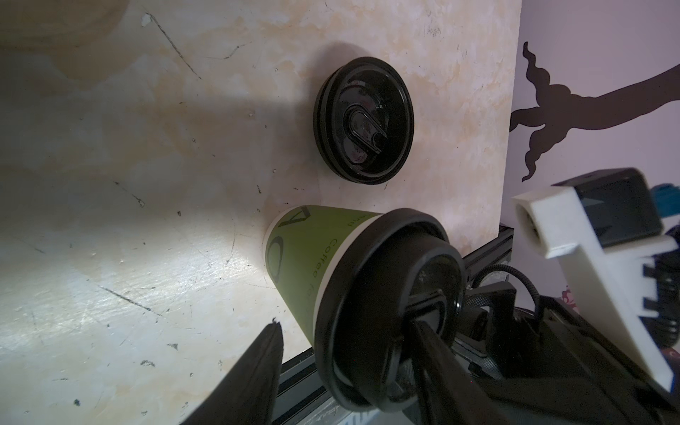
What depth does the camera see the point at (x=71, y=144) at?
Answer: Looks like 11.5 centimetres.
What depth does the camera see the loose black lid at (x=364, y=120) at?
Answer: Looks like 20.4 centimetres.
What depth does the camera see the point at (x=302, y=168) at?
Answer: Looks like 19.5 centimetres.
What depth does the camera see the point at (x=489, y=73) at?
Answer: Looks like 37.5 centimetres.
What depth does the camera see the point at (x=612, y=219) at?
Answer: Looks like 11.1 centimetres.
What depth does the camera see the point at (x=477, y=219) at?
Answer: Looks like 41.8 centimetres.
